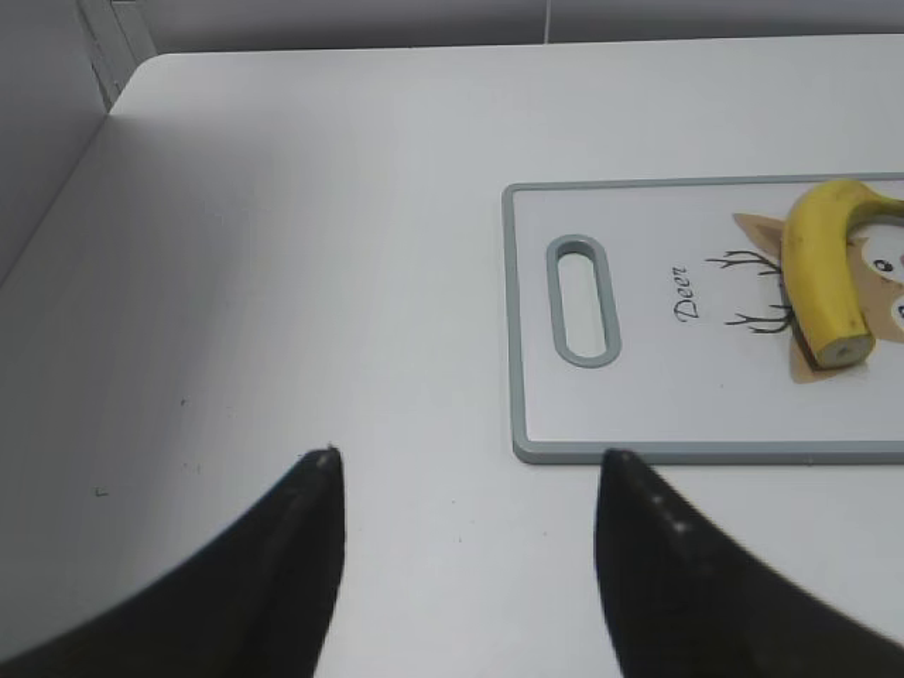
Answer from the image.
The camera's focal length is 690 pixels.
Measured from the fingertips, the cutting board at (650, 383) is 30.8 centimeters away.
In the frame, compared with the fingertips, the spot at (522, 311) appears higher.
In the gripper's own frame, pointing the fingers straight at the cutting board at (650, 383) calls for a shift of 11.0 centimeters to the right and 10.7 centimeters down.
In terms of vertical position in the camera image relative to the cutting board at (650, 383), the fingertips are further down.
